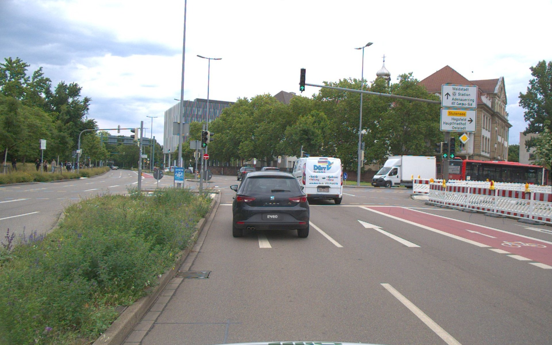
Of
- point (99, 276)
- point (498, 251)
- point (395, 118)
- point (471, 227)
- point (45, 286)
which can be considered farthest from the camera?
point (395, 118)

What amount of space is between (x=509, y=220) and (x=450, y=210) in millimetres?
3609

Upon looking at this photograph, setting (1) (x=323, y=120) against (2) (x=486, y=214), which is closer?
(2) (x=486, y=214)

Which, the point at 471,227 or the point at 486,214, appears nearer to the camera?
the point at 471,227

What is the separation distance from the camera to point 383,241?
10305 millimetres

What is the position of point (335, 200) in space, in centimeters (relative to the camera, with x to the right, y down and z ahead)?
(238, 127, 1998)

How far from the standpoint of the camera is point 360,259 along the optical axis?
835cm

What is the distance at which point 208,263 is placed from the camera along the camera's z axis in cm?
778

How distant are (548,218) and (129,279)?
47.3 ft

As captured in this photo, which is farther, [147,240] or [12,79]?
[12,79]

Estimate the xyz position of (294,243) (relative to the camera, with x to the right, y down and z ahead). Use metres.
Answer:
(0.30, 1.49, 9.86)

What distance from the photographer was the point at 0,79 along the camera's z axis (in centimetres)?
6632

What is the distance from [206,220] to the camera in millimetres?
13055

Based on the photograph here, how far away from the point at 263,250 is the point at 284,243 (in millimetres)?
989

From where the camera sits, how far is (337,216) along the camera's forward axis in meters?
15.6

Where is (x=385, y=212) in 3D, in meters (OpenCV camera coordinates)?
(3.91, 1.51, 17.27)

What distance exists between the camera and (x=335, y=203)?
69.3 ft

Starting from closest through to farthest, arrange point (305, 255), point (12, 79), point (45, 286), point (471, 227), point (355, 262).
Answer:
point (45, 286)
point (355, 262)
point (305, 255)
point (471, 227)
point (12, 79)

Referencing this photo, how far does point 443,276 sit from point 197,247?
4.71 m

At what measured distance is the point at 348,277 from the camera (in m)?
6.87

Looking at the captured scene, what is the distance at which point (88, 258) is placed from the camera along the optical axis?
16.6ft

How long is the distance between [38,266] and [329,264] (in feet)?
14.2

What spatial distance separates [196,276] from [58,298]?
328cm
